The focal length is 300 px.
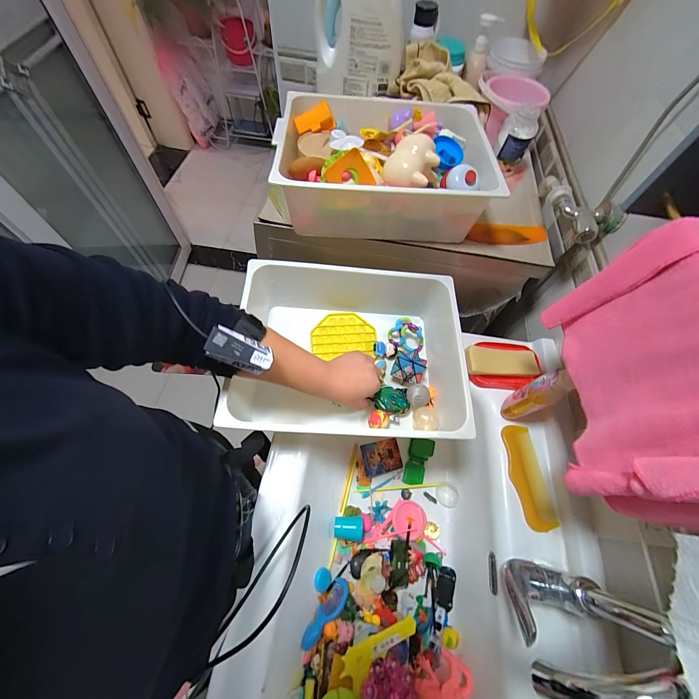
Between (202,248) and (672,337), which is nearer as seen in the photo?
(672,337)

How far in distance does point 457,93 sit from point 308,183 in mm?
428

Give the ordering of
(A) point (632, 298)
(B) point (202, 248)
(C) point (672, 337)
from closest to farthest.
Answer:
(C) point (672, 337) → (A) point (632, 298) → (B) point (202, 248)

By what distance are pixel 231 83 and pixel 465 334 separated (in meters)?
2.43

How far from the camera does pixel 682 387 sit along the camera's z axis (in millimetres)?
262

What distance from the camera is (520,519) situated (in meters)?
0.48

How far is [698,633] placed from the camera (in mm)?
205

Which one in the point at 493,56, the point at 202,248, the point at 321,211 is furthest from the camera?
the point at 202,248

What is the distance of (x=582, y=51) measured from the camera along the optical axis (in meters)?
0.65

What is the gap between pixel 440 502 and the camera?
0.60 meters

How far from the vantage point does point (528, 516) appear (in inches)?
19.06

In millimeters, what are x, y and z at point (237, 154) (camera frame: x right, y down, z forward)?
(-841, -1468, 2256)

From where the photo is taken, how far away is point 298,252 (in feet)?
2.04

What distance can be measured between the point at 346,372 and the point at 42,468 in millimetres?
320

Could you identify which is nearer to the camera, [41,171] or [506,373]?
[506,373]

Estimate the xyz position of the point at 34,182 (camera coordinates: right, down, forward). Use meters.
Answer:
(-0.991, -0.526, 0.945)

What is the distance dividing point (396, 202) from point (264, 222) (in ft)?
0.83

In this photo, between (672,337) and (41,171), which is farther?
(41,171)

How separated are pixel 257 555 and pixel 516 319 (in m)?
0.73

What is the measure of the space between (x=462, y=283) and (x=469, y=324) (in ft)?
0.39

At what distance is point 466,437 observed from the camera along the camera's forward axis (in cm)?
41.6

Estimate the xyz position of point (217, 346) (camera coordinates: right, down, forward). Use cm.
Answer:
(-13.7, -0.3, 31.0)

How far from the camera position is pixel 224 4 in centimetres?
170.2
